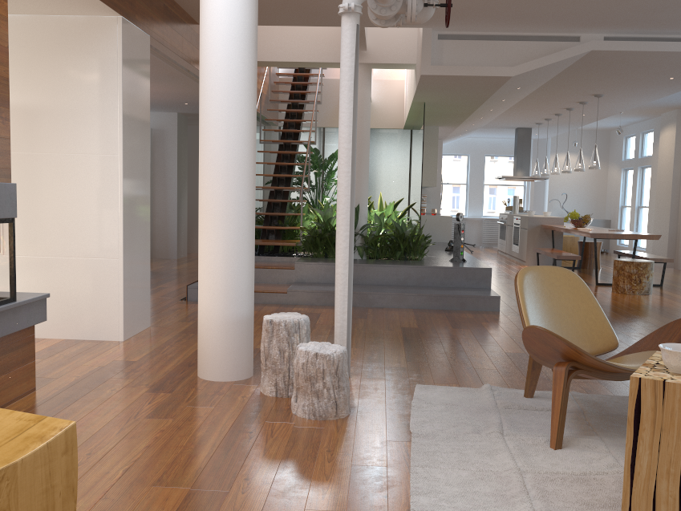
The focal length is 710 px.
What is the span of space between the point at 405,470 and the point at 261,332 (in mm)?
2916

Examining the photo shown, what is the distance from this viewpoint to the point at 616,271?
8626mm

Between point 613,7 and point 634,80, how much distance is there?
8.79 feet

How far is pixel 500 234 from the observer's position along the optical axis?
576 inches

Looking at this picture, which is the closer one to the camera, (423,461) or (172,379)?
(423,461)

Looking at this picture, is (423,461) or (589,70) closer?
(423,461)

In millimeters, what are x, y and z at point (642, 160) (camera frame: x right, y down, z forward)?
(5915, -1855, 13942)

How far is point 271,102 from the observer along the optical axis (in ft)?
35.7

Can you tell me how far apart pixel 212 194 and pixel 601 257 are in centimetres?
1206

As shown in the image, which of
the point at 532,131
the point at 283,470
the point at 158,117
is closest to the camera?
the point at 283,470

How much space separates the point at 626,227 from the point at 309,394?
1307 centimetres

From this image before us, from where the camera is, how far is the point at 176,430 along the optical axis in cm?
322

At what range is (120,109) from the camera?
196 inches

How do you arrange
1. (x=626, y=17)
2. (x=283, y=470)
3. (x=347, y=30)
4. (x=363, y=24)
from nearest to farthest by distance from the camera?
(x=283, y=470) < (x=347, y=30) < (x=626, y=17) < (x=363, y=24)

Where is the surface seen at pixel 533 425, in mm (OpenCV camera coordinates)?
(929, 817, 3397)

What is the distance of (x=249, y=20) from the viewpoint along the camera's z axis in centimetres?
398

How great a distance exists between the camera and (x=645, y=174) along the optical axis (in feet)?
46.1

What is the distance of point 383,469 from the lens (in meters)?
2.81

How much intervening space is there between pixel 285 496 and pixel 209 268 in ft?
5.88

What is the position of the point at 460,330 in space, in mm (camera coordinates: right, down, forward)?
(992, 620, 5889)

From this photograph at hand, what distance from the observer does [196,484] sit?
263cm

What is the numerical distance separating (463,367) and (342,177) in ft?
4.83

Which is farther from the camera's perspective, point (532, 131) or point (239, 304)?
point (532, 131)
